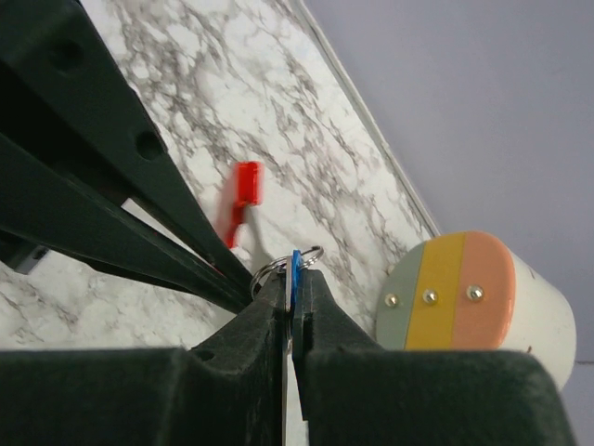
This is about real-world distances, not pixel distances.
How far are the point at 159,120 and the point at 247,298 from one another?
0.479 metres

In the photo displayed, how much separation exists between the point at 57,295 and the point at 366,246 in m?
0.471

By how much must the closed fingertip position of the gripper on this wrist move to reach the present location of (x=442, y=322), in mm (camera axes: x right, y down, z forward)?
(202, 119, 398)

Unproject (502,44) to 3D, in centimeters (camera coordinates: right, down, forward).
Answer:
(31.1, -27.0, 59.0)

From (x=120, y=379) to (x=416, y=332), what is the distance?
23.33 inches

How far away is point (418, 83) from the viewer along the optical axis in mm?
716

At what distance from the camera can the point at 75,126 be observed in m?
0.106

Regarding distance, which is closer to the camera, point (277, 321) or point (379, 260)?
point (277, 321)

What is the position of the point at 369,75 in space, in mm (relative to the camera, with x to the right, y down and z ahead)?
(143, -286, 778)

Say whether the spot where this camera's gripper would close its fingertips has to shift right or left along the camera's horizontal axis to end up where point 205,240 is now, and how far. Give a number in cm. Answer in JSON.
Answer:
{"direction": "left", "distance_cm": 3.2}

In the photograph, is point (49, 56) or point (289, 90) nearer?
point (49, 56)

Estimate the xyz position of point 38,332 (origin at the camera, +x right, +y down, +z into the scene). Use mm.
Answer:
(-278, 118, 442)

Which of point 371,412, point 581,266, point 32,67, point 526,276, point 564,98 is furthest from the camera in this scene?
point 581,266

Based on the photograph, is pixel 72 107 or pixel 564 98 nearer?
pixel 72 107

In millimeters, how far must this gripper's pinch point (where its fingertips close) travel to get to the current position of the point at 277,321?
54

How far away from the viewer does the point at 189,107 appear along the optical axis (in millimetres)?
598

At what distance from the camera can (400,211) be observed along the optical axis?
0.786 metres

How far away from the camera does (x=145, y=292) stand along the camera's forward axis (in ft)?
1.665

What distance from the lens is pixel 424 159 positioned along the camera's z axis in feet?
2.577

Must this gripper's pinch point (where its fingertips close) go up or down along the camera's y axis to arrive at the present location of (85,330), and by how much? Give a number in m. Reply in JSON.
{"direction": "down", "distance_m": 0.103}

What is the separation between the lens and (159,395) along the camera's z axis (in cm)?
3.2

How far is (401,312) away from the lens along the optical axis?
62.1 cm

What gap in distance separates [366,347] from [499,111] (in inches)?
26.78

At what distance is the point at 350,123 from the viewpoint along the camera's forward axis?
770mm

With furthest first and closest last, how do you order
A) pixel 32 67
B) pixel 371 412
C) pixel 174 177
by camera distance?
pixel 174 177, pixel 32 67, pixel 371 412

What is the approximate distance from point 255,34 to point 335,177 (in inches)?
11.03
